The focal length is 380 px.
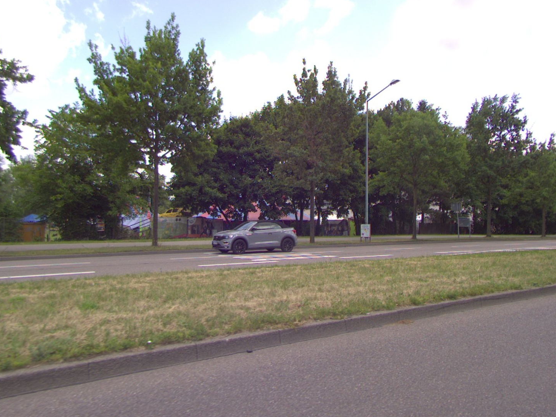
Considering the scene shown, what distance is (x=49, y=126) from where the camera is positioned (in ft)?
94.0

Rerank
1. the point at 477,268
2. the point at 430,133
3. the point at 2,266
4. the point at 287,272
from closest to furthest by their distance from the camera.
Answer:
the point at 287,272
the point at 477,268
the point at 2,266
the point at 430,133

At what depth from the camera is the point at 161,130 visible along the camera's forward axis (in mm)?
17276

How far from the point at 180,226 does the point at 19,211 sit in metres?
12.2

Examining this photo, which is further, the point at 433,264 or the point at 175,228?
the point at 175,228

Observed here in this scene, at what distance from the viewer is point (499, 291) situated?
22.6 ft

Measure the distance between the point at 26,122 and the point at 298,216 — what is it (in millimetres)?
33962

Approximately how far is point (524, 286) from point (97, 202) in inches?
1108

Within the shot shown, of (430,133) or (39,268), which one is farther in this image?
(430,133)

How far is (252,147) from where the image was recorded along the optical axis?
106ft

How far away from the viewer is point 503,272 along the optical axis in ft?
27.0

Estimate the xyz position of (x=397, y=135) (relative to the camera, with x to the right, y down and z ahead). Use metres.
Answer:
(9.27, -5.46, 30.34)

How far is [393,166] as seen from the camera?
1073 inches

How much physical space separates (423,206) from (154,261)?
37573 mm

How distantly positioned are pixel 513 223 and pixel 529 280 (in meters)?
56.4

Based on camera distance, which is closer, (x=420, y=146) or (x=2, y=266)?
(x=2, y=266)

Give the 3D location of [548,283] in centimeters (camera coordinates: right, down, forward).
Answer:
(540, 144, 788)

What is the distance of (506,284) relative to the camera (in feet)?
24.0

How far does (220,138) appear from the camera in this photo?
112ft

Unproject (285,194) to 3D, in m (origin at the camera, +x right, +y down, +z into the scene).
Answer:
(0.60, -1.19, 34.09)

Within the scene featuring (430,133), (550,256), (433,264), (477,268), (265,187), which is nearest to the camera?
(477,268)

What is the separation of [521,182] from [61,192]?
43595 millimetres

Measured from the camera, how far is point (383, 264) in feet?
32.8
